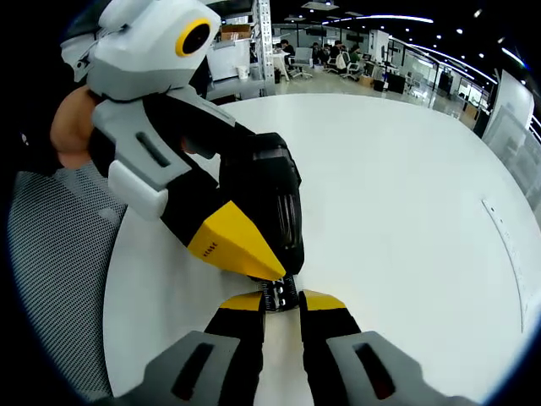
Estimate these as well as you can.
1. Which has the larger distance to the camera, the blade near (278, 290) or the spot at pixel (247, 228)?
The blade near (278, 290).
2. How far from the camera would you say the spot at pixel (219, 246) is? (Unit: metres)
Around 0.073 metres.
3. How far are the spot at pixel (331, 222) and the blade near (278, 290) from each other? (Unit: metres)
Around 0.082 metres.
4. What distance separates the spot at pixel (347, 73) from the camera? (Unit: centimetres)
Maybe 332.1 centimetres.
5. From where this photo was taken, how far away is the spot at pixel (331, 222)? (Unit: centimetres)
I'd say 16.1 centimetres.
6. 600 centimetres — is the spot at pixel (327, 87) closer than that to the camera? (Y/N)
Y
